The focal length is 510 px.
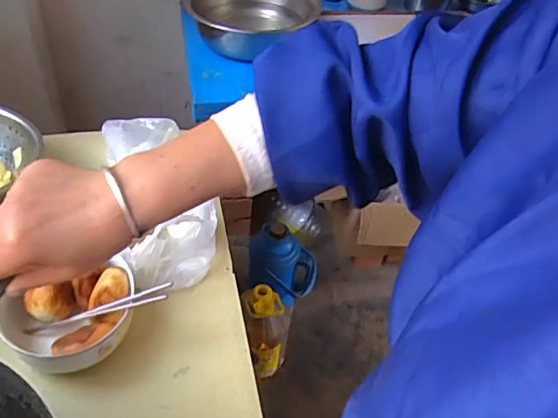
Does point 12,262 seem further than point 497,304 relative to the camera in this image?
Yes

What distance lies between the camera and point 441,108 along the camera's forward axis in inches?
12.99

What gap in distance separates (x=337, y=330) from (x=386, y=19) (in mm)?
917

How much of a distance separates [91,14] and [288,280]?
1046 millimetres

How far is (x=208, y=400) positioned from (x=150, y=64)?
1.424 metres

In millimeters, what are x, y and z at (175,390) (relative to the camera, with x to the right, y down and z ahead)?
(-137, 234, 683)

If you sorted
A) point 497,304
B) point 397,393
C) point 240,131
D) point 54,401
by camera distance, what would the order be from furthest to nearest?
point 54,401
point 240,131
point 397,393
point 497,304

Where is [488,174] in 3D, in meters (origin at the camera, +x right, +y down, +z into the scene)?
(0.119, -0.021, 0.300)

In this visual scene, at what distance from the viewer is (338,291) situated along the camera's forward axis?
5.377 feet

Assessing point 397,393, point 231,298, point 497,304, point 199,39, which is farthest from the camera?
point 199,39

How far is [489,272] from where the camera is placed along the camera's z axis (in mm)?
268

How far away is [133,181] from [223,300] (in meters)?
0.449

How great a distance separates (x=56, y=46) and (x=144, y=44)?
302mm

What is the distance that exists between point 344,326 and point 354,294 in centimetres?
10.9

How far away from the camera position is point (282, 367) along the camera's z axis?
144.9 cm

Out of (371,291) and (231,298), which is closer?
(231,298)

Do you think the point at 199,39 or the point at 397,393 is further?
the point at 199,39

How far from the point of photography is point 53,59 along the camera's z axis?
158.0 cm

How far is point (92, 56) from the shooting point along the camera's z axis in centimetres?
167.5

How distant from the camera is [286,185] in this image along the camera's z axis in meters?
0.399

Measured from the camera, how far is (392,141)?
0.368 m

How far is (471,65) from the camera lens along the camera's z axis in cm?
31.2

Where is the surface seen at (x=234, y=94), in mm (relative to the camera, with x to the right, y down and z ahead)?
(-101, -259, 1131)
